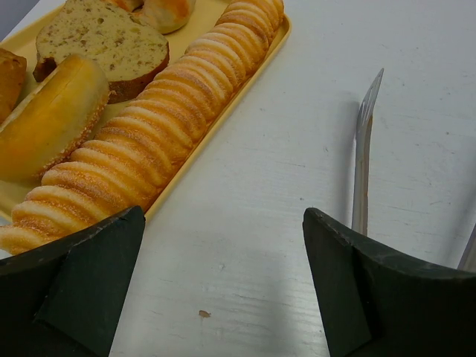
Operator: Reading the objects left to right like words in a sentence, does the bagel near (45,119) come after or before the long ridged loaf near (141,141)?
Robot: before
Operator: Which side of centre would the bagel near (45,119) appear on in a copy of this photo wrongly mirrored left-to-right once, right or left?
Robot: right
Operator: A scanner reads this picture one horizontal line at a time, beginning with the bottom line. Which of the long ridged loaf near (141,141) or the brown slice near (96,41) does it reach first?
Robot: the long ridged loaf
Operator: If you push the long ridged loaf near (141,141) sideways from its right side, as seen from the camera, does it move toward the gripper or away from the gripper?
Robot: away from the gripper
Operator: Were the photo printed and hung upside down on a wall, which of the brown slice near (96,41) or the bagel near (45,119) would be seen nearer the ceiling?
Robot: the bagel
